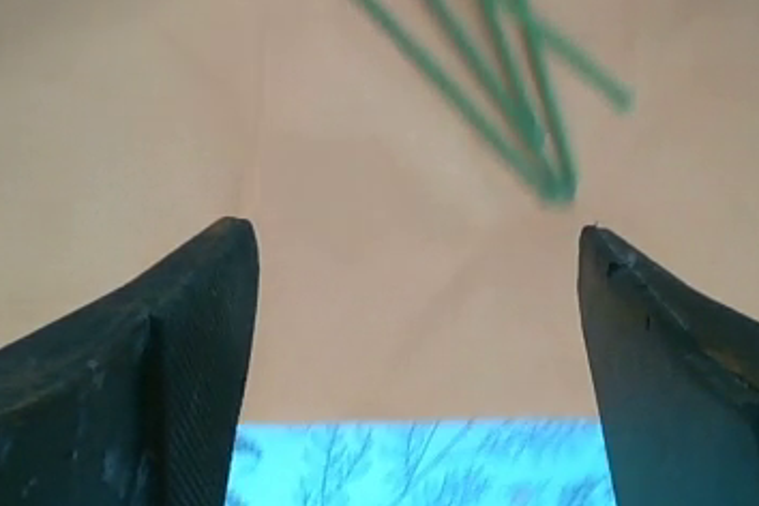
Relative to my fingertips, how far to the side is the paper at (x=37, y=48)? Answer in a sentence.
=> To line the gripper up with the paper at (x=37, y=48), it needs to move 123 millimeters to the left.
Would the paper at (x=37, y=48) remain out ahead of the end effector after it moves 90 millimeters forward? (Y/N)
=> Y
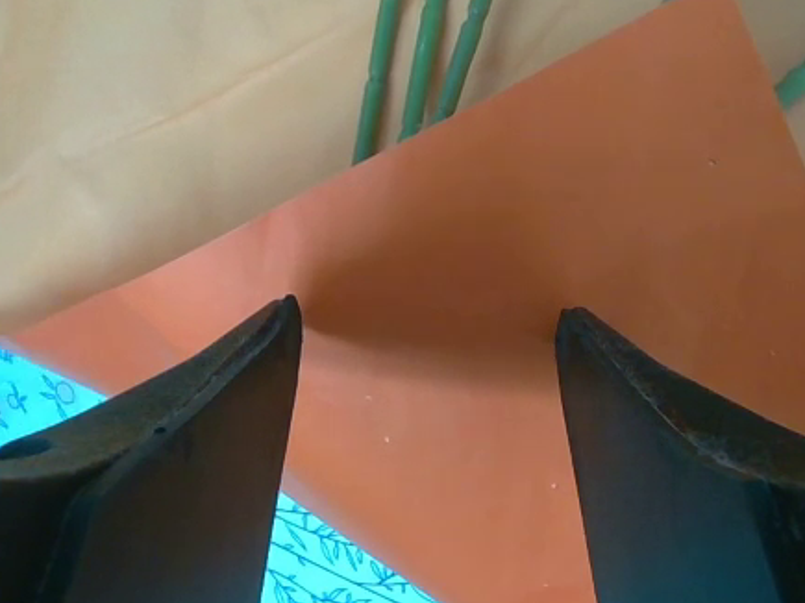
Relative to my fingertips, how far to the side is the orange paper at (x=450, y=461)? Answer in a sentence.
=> To line the gripper up with the orange paper at (x=450, y=461), it needs to move 6 millimeters to the right.
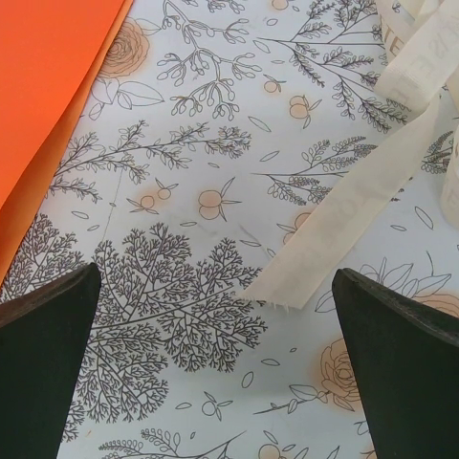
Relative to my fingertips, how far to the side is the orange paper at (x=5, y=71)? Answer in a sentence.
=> To line the gripper up with the orange paper at (x=5, y=71), it needs to move 115 millimeters to the left.
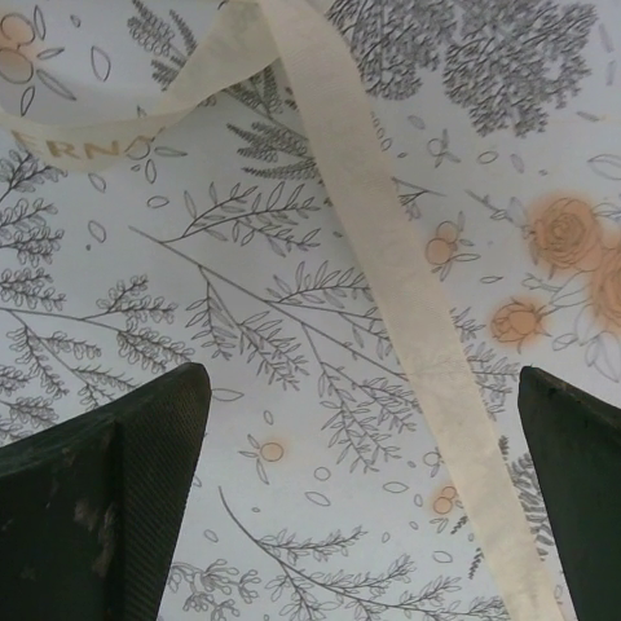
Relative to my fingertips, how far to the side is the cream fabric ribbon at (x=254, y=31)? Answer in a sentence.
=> To line the gripper up with the cream fabric ribbon at (x=254, y=31), it needs to move 34 millimeters to the left.
